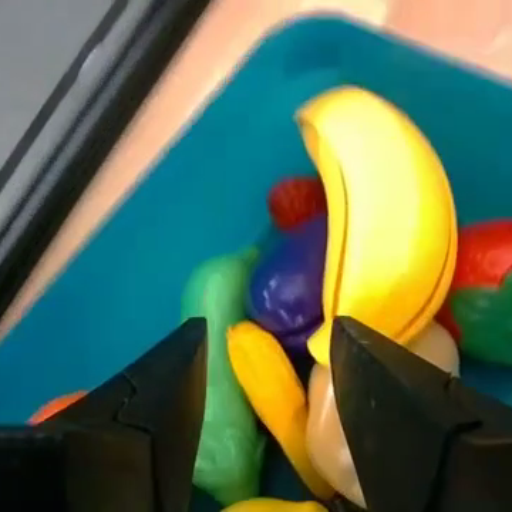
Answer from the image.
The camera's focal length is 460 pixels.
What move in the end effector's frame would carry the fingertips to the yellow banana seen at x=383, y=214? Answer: Move 30 mm to the right, 26 mm up and 21 mm forward.
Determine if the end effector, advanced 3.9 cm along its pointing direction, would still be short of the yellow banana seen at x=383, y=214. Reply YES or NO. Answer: NO
